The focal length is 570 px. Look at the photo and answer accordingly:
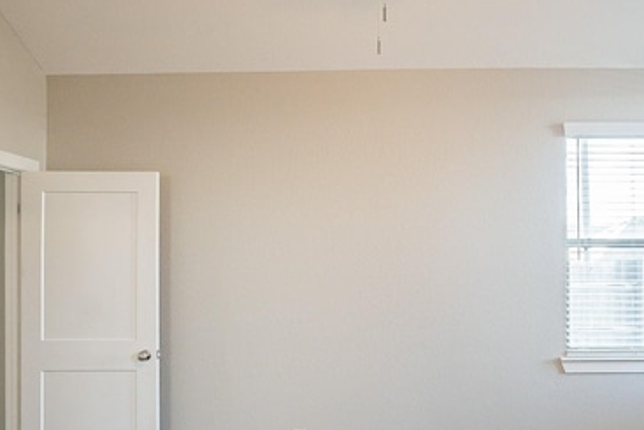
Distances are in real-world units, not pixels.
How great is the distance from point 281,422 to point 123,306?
1167 mm

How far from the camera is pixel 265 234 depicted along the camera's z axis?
11.7 ft

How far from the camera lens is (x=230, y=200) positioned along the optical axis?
364 cm

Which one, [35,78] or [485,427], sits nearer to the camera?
[485,427]

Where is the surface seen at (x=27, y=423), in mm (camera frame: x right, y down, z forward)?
(-1690, 1229, 3541)

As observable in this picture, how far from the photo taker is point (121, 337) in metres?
3.53

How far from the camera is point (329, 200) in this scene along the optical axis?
3.53 m

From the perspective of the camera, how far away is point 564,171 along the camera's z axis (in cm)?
329

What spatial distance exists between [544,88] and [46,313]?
327cm

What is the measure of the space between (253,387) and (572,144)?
247 centimetres

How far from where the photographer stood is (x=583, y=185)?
3304 mm

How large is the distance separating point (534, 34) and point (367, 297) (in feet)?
6.03

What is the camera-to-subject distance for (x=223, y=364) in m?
3.57

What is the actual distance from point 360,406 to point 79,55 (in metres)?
2.72

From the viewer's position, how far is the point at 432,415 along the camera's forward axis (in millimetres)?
3319

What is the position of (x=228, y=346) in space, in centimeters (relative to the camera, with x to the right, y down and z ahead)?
(-55, 82, 357)

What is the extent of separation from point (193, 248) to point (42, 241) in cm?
85

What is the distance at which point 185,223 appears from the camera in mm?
3677

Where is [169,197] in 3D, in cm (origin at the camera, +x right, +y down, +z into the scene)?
(-92, -10, 370)
